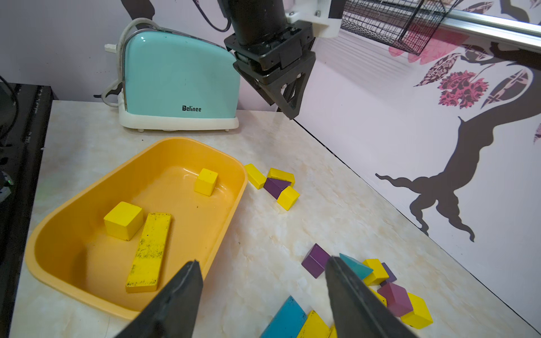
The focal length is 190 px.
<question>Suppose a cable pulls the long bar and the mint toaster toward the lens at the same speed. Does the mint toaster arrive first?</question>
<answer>no</answer>
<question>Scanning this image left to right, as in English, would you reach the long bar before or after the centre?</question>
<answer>before</answer>
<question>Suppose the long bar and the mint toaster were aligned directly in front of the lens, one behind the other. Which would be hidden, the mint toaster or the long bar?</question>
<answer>the mint toaster</answer>
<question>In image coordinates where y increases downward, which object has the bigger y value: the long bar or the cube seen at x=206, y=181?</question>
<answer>the long bar</answer>
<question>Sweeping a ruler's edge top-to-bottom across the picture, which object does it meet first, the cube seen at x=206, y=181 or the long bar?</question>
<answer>the cube</answer>
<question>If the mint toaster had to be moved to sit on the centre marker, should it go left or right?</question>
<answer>right</answer>
